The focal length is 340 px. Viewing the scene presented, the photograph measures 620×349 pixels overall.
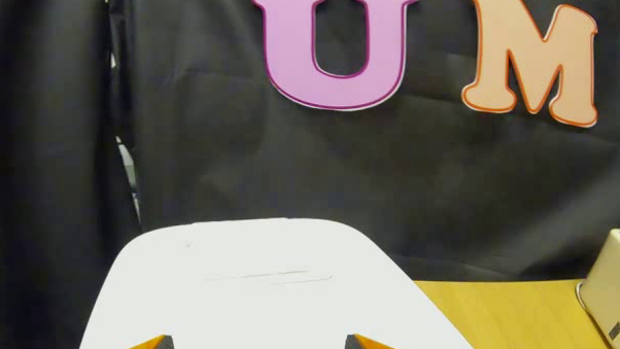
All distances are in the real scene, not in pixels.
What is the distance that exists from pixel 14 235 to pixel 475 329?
0.73 meters

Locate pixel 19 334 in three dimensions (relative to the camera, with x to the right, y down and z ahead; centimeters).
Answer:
(-47.6, 29.5, 32.2)

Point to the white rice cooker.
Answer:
(262, 292)

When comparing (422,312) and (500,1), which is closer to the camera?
(422,312)

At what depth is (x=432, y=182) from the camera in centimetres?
60.8

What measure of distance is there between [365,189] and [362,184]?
13mm

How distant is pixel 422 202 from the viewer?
626 mm

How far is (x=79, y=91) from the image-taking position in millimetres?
467

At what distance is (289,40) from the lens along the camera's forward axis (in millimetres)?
581

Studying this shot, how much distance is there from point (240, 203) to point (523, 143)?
1.942 ft

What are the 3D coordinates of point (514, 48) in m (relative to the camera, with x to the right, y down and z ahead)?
(0.380, -0.266, 0.478)

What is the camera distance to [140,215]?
631 mm

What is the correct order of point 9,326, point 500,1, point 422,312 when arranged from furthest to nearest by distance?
point 500,1 > point 9,326 > point 422,312

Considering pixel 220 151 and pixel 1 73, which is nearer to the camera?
pixel 1 73

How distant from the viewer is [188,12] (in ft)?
1.83

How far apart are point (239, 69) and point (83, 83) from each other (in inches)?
11.66

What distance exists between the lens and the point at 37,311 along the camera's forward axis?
0.38 m

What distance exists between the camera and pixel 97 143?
0.52 metres
